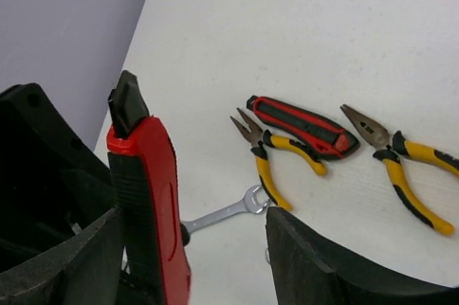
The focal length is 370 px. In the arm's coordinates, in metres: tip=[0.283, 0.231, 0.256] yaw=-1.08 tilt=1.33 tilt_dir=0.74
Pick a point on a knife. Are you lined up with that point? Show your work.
Knife: pixel (149, 213)
Where the gripper would land, going straight down: (409, 265)
Offset right in the image ≈ -0.013 m
Offset up in the image ≈ 0.001 m
Image right, in the arm's axes = (cos(yaw), sin(yaw)) = (cos(-1.08), sin(-1.08)) = (0.471, -0.882)
Image up, in the arm's axes = (-sin(yaw), cos(yaw)) = (0.882, 0.471)
Move = offset right * image right + offset up * image up = -0.013 * (0.471, -0.882) + 0.001 * (0.882, 0.471) = (-0.005, 0.012) m
New position = tip + move = (0.283, 0.231) + (-0.005, 0.012) = (0.278, 0.243) m
Length of the move = sqrt((-0.005)^2 + 0.012^2) = 0.013 m
Lined up (within 0.02 m)? 0.013 < 0.02, so yes
